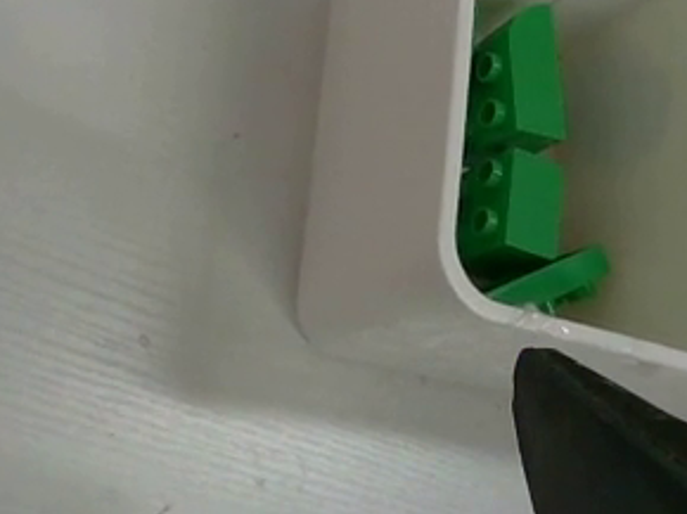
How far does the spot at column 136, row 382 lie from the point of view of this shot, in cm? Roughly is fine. ~24 centimetres.
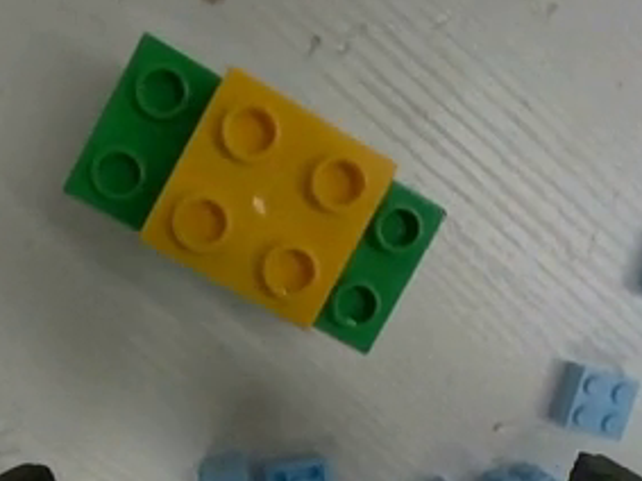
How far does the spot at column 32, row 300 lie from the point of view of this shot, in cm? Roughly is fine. ~21 centimetres.
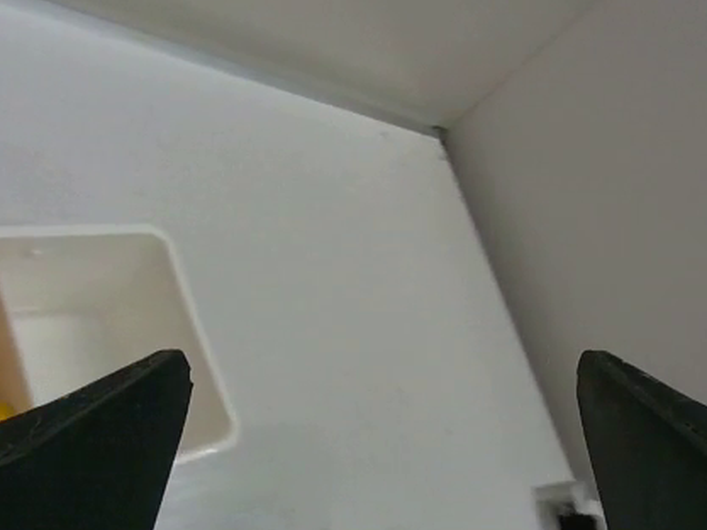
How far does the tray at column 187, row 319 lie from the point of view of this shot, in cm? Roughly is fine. ~39 centimetres.
